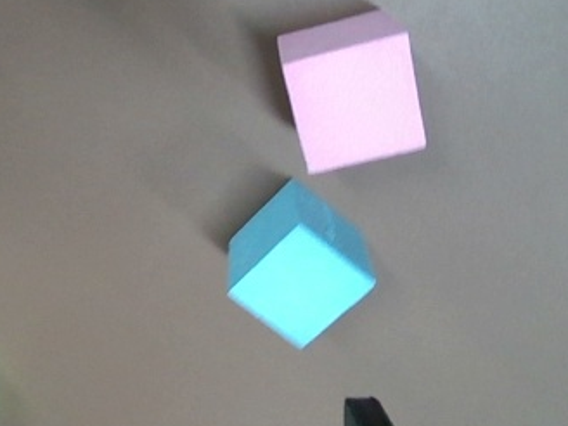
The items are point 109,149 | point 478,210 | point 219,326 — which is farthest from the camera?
point 219,326

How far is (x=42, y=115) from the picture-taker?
39.0 centimetres

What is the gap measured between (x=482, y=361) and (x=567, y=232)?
4.25 inches

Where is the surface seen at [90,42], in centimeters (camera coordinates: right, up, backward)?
(-11.1, 9.8, -37.0)

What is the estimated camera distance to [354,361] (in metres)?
0.49

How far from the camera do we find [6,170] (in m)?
0.41

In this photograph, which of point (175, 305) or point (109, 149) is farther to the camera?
point (175, 305)

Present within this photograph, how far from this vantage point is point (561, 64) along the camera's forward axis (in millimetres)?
390

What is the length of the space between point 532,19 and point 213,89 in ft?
0.59

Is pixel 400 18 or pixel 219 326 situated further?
pixel 219 326

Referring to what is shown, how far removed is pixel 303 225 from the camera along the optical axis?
1.223ft

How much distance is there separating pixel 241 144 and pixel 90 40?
0.355 feet

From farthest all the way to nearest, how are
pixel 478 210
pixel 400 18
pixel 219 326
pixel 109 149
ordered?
pixel 219 326, pixel 478 210, pixel 109 149, pixel 400 18

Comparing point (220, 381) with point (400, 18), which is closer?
point (400, 18)

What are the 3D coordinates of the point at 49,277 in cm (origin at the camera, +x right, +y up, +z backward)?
(-16.1, -4.5, -44.6)

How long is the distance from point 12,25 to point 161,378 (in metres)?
0.27

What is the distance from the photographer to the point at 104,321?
1.524ft

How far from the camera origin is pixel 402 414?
20.10 inches

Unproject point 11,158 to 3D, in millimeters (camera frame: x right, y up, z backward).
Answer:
(-172, 34, -403)

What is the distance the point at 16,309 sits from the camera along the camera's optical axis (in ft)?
1.50

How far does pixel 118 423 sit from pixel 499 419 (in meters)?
0.28

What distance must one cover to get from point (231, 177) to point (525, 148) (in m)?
0.17

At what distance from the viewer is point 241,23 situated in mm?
370
